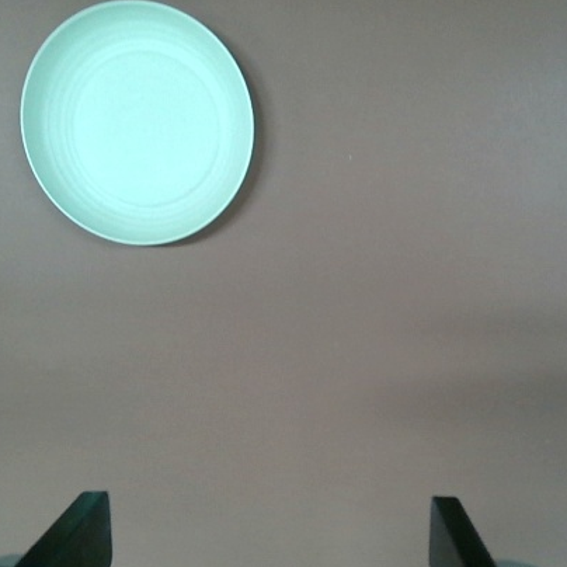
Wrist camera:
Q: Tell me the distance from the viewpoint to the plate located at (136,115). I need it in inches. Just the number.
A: 21.3
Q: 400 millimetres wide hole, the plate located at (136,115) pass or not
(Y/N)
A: Y
